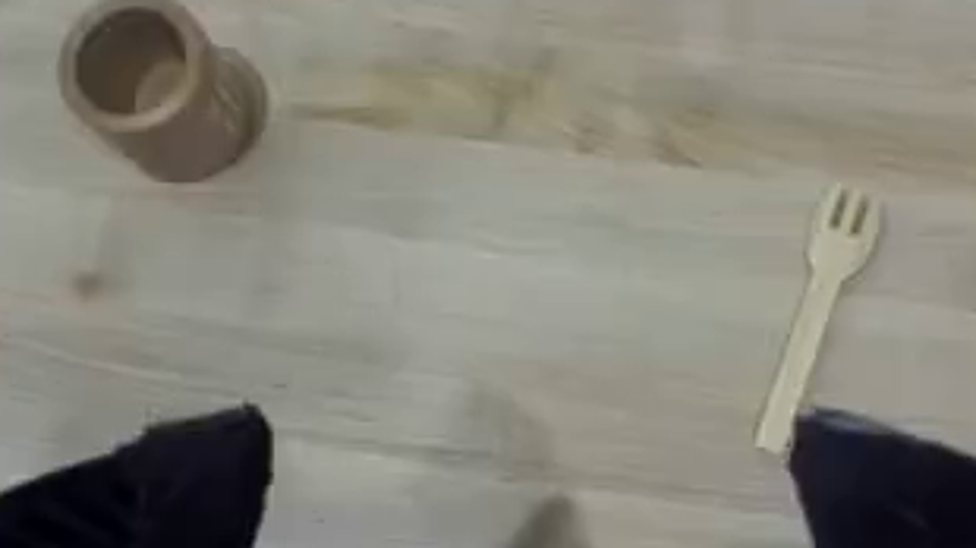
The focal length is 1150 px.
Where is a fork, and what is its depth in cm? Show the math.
Position in the image: (820, 313)
Endpoints: (770, 453), (858, 190)
Apparent size = √((858 − 770)² + (453 − 190)²) = 277 px
Real size ≈ 11.3 cm
Depth = focal length × real size ÷ apparent size = 1150 × 11.3 ÷ 277 = 46.9 cm
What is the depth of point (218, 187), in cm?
48.8
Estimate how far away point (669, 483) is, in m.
0.451
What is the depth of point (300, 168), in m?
0.488
